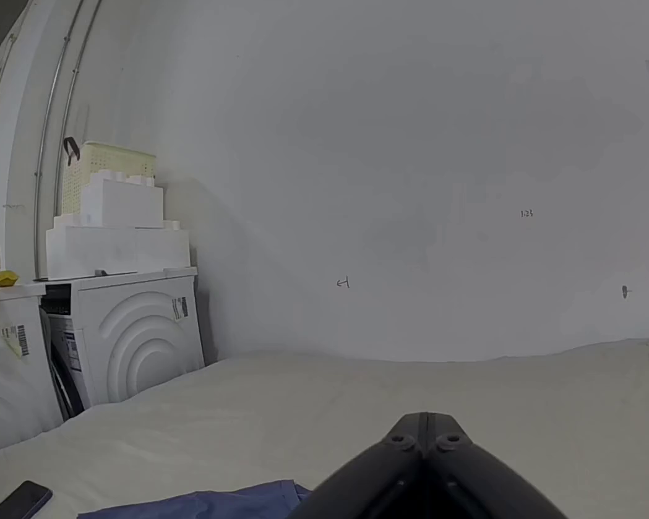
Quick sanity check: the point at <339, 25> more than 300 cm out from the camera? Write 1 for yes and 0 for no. 0
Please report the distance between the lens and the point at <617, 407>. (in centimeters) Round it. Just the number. 48
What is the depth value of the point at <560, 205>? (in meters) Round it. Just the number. 0.94
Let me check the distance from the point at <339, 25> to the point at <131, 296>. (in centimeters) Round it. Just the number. 125
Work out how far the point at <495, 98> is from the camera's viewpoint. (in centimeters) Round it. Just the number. 101
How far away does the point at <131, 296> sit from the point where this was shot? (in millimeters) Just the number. 1076
